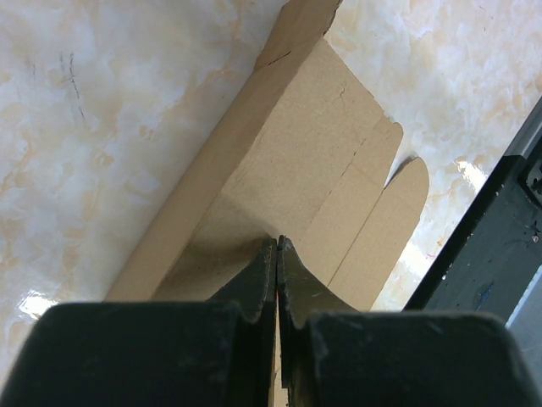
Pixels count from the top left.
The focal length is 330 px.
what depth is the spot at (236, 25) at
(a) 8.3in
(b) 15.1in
a
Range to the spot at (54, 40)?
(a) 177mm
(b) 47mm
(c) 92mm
a
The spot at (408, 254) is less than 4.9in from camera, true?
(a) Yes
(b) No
b
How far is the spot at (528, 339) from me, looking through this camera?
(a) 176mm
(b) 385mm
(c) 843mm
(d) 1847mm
b
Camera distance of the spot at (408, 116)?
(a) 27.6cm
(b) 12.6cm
a
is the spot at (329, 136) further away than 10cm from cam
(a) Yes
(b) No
a
